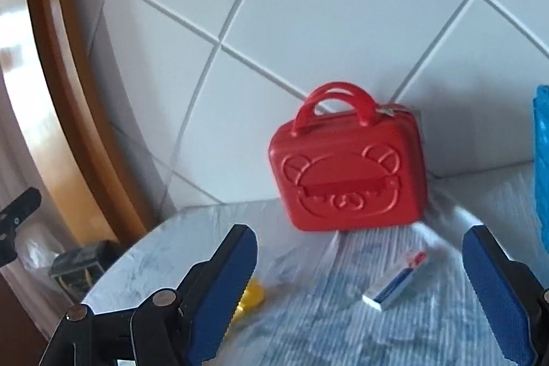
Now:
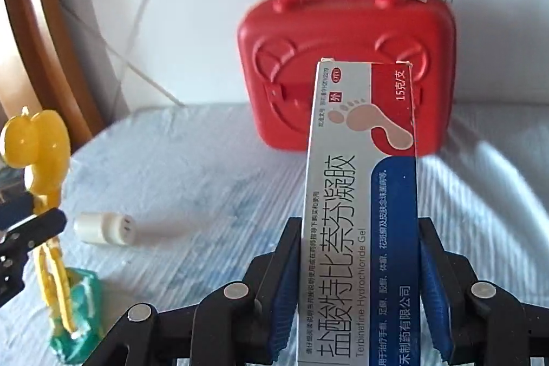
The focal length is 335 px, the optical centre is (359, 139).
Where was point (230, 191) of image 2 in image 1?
[274, 264]
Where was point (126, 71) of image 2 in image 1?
[173, 178]
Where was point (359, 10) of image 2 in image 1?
[349, 129]
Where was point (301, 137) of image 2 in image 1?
[322, 221]
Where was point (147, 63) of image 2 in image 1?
[191, 171]
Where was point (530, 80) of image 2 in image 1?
[494, 149]
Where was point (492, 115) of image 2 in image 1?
[466, 182]
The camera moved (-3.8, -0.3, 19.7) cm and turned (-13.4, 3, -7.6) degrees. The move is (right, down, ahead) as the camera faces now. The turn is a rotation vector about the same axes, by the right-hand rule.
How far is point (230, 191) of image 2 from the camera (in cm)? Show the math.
In image 1: (274, 264)
Lens distortion: too large to triangulate
Depth by eye ≈ 47.8 cm
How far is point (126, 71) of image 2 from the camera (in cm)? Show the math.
In image 1: (173, 178)
Lens distortion: too large to triangulate
Depth by eye ≈ 66.2 cm
